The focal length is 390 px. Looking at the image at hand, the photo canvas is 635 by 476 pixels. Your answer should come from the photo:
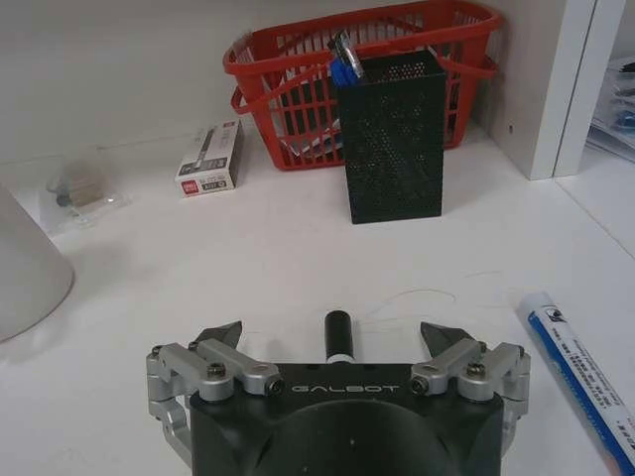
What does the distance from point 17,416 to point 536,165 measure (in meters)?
0.396

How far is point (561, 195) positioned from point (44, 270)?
39.2cm

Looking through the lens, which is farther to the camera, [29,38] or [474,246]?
[29,38]

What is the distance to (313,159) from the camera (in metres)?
0.388

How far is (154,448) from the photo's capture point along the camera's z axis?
7.51 inches

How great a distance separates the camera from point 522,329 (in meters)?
0.211

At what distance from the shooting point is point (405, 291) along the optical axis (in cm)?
24.7

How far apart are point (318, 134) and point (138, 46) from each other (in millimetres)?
277

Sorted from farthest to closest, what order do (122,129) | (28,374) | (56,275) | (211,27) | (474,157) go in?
(122,129) > (211,27) > (474,157) > (56,275) > (28,374)

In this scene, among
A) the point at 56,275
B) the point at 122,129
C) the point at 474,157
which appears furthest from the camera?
the point at 122,129

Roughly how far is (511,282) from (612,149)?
19.9cm

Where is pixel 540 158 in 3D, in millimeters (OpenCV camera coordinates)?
(183, -67, 312)

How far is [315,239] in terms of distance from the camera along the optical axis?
12.00 inches

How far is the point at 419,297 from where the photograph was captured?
0.792 feet

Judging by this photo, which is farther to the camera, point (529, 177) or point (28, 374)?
point (529, 177)

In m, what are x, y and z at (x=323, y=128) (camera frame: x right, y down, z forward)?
(0.010, -0.106, 0.365)

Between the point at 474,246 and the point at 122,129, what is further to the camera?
the point at 122,129

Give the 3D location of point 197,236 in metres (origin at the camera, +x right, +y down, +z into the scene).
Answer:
(-0.100, -0.004, 0.335)

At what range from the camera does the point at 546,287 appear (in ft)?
0.761

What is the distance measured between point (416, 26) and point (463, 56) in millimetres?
157

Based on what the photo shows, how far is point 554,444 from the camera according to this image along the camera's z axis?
0.164 m

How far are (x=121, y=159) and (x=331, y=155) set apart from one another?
295 mm

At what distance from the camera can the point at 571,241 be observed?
0.260m
